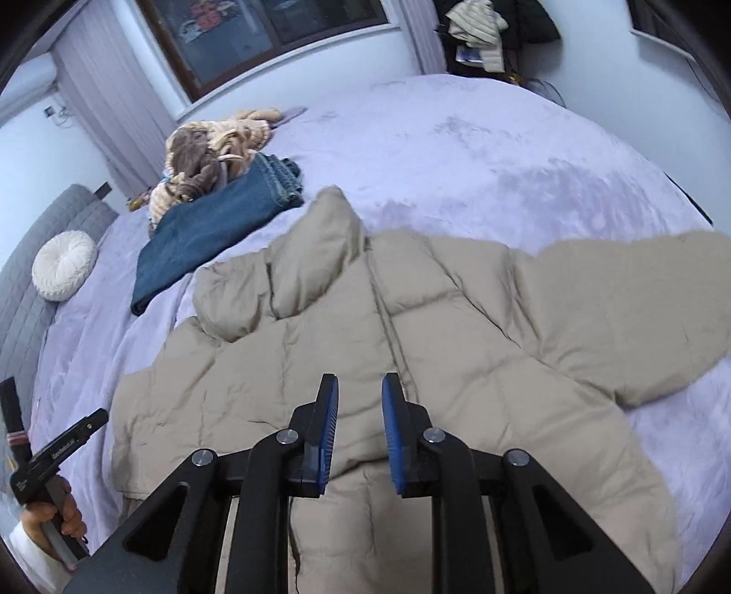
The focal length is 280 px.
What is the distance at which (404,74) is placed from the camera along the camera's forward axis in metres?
1.22

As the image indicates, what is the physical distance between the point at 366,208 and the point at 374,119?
485 mm

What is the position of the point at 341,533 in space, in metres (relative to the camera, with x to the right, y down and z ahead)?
(-0.011, 0.151, 0.149)

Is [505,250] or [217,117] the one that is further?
[217,117]

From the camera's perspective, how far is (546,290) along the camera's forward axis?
0.20 metres

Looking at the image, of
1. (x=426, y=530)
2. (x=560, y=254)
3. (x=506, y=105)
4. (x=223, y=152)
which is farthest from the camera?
(x=223, y=152)

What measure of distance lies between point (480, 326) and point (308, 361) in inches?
5.41

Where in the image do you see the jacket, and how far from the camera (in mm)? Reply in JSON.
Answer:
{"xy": [366, 329], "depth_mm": 210}

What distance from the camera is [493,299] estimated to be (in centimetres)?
21.4

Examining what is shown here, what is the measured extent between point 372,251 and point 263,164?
0.42 metres

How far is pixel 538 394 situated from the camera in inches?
6.39

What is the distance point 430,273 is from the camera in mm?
241

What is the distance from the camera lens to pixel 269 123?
3.087ft

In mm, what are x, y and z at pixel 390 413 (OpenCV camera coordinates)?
(11, 35, 92)

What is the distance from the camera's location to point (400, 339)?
22.2cm

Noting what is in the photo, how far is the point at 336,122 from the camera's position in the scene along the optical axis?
2.399 feet

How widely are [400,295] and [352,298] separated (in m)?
0.04

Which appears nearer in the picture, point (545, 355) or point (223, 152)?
point (545, 355)
